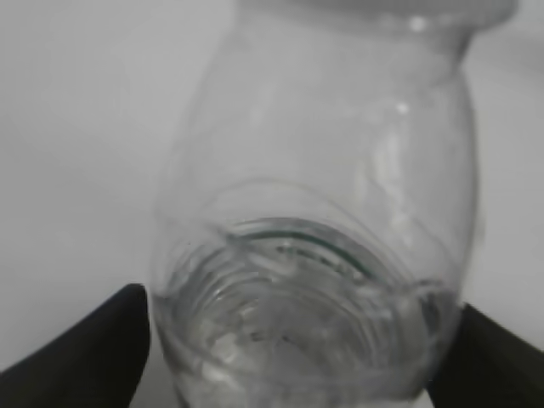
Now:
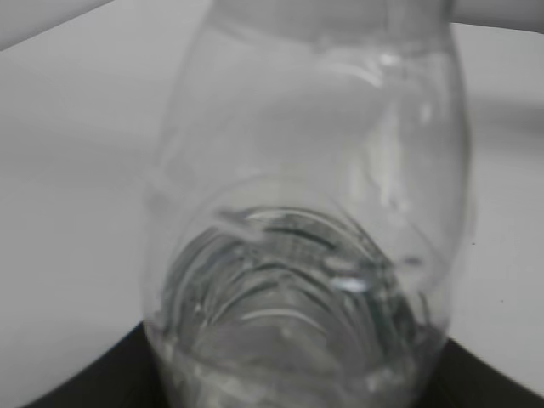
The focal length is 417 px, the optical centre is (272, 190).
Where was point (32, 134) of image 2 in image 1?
[124, 13]
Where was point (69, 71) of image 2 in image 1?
out of view
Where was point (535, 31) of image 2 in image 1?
out of view
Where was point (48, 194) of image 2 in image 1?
[129, 51]
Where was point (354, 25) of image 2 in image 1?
out of view
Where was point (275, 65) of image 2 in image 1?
out of view
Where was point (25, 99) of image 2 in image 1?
out of view
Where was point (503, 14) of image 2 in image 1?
out of view
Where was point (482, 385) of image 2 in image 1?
on the gripper
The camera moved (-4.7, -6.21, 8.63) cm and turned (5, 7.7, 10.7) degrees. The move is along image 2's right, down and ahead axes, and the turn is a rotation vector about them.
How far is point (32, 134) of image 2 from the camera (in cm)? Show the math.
In image 1: (124, 13)
Lens distortion: small
Without the rotation = (124, 13) rotated by (-5, -7.7, -10.7) degrees = (35, 81)
Disparity in y = 81 − 134 = -53 px
Pixels from centre = 81 − 190 = -109 px
Depth = (focal length × move down − pixels from centre × move ahead) ÷ disparity = (417 × (-6.21) − (-109) × 8.63) ÷ (-53) = (-2589.57 − (-940.67)) ÷ (-53) = -1648.9 ÷ (-53) = 31.1 cm
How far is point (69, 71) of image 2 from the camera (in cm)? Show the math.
In image 1: out of view, so can't triangulate
Estimated depth ≈ 40.6 cm
